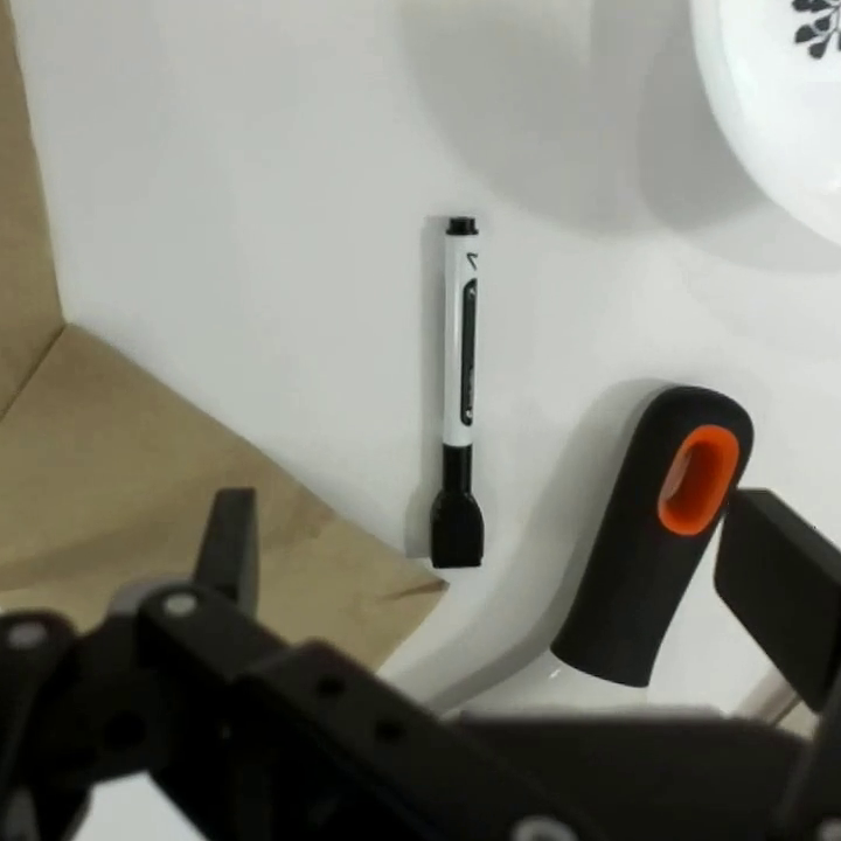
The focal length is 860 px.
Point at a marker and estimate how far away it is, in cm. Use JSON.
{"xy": [454, 509], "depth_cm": 30.3}
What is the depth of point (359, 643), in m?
0.322
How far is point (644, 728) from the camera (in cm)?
9.4
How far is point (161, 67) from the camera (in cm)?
25.8
